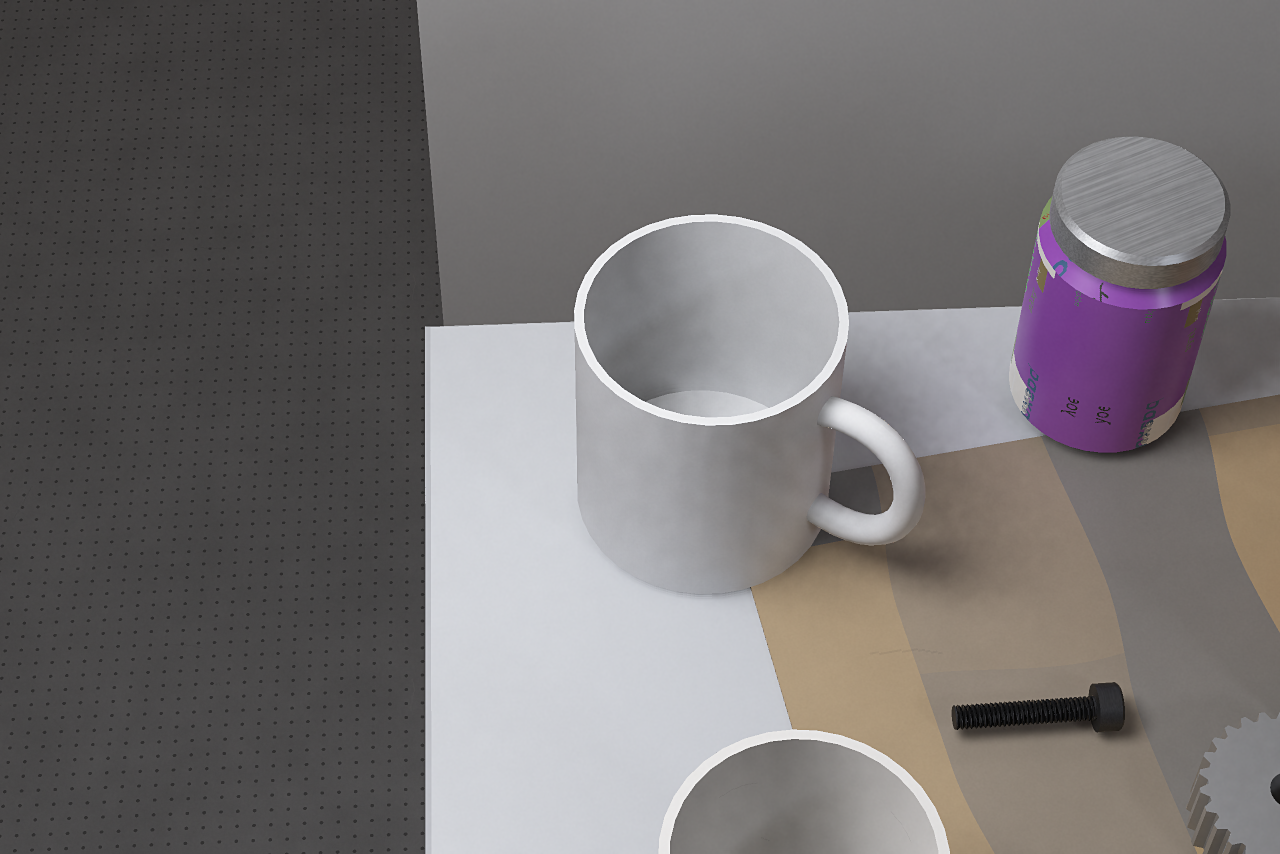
Question: What distance is the bolt @ x=1091, y=707 from the camera at?
[A] 1.410 m
[B] 4.715 m
[C] 2.578 m
[D] 0.771 m
Answer: [D]

Question: What distance is the mug @ x=720, y=355 from the camera at?
[A] 1.835 m
[B] 1.240 m
[C] 0.838 m
[D] 0.566 m
Answer: [C]

Question: What distance is the jar @ x=1119, y=293 from the camera at?
[A] 0.777 m
[B] 0.480 m
Answer: [A]

Question: What distance is the point at x=1035, y=394 from the camera at?
[A] 0.500 m
[B] 1.386 m
[C] 0.832 m
Answer: [C]

Question: What distance is the point at x=458, y=127 from the camera at?
[A] 1.200 m
[B] 0.801 m
[C] 0.534 m
Answer: [A]

Question: What distance is the point at x=774, y=551 from the camera at?
[A] 0.799 m
[B] 0.380 m
Answer: [A]

Question: dist the bolt @ x=1091, y=707 to the jar @ x=1119, y=293?
[A] 0.089 m
[B] 0.041 m
[C] 0.060 m
[D] 0.130 m
Answer: [D]

Question: Length of the straight line joining the point at x=501, y=128 and the mug @ x=720, y=355?
[A] 0.244 m
[B] 1.043 m
[C] 0.395 m
[D] 0.642 m
Answer: [C]

